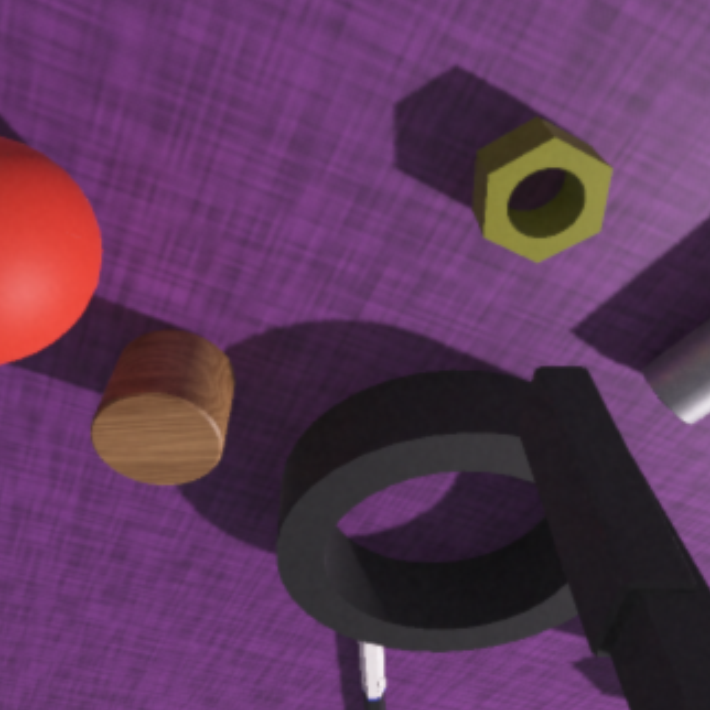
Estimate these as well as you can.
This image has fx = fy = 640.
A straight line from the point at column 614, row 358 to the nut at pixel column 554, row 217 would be 55mm long.
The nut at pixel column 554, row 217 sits 144mm from the camera.
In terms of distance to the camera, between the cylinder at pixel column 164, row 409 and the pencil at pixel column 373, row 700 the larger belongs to the pencil.
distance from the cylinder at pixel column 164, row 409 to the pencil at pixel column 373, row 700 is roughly 191mm
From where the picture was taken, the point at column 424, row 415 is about 169mm away.
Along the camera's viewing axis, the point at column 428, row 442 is 165mm out.
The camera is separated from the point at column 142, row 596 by 248mm.
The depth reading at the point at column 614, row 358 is 181mm.
